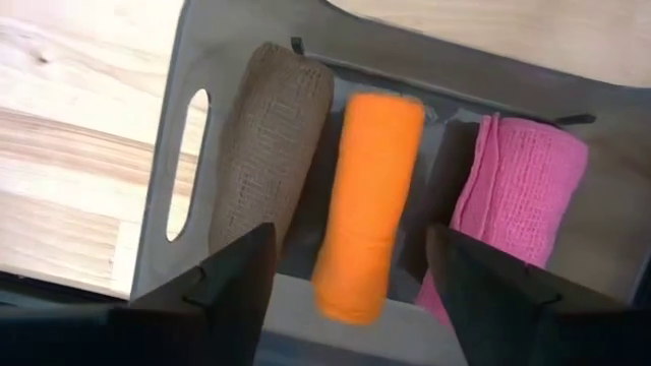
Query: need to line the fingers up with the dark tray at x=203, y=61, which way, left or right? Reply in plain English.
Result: The answer is left.
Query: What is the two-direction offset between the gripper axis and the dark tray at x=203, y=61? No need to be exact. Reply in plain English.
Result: It's 0.07 m left and 0.05 m up in the gripper's frame.
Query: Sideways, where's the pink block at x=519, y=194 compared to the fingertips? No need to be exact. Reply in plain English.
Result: From here, 0.07 m right.
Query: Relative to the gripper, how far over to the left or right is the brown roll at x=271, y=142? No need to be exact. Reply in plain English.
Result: Looks like 0.03 m left.
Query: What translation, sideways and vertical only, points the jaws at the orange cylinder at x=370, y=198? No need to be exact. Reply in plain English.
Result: Shift it 0.01 m right and 0.01 m up.
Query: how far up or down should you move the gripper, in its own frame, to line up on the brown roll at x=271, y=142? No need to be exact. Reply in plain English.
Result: Jog 0.02 m up.
